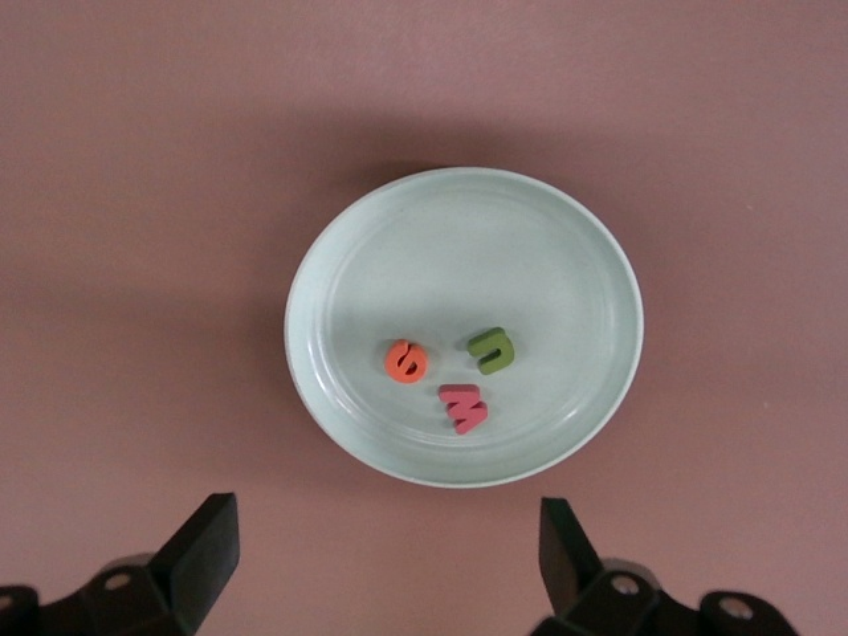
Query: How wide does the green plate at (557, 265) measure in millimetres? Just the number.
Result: 195
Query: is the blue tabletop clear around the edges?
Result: The tabletop isn't blue, it's a dusty pink colour.
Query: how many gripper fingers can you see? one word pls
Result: Two
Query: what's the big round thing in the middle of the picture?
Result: It's a pale, light greenish plate.
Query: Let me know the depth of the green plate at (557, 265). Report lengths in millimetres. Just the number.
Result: 288
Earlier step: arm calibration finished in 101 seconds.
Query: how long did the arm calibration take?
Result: The arm calibration took 101 seconds.
